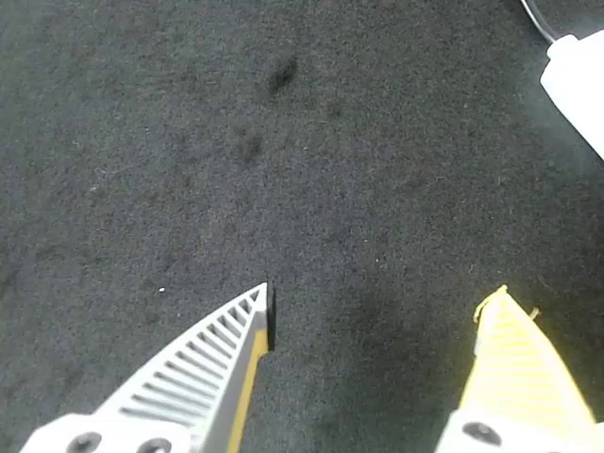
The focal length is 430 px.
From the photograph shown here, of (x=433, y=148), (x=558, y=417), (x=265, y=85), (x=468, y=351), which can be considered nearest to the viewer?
(x=558, y=417)

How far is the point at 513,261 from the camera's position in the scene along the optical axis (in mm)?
167

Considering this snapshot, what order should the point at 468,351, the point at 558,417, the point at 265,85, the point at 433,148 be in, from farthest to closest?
the point at 265,85 → the point at 433,148 → the point at 468,351 → the point at 558,417

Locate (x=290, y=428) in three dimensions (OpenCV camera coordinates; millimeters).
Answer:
(-1, 77, 159)

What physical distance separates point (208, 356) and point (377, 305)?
0.090m

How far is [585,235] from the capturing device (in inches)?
6.55

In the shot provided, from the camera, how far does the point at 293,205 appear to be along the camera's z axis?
0.610ft

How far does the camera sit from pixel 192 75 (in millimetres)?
214

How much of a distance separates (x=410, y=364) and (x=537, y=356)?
7.0cm

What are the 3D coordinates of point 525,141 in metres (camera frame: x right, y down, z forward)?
(0.098, -0.033, 0.181)

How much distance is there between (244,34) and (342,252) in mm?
122

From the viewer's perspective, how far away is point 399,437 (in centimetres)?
15.4

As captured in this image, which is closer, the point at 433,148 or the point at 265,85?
the point at 433,148

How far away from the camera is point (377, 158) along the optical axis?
0.614ft

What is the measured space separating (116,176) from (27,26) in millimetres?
114

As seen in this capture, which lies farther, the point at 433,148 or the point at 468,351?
the point at 433,148

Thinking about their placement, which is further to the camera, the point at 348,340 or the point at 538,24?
the point at 538,24

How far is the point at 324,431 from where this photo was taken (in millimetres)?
158

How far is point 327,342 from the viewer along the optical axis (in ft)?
0.548

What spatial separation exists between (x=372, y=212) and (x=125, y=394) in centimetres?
12.3

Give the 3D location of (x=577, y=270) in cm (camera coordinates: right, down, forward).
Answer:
(10.8, 1.9, 16.3)

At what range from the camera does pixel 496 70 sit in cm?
19.2

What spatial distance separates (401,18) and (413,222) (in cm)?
10.3
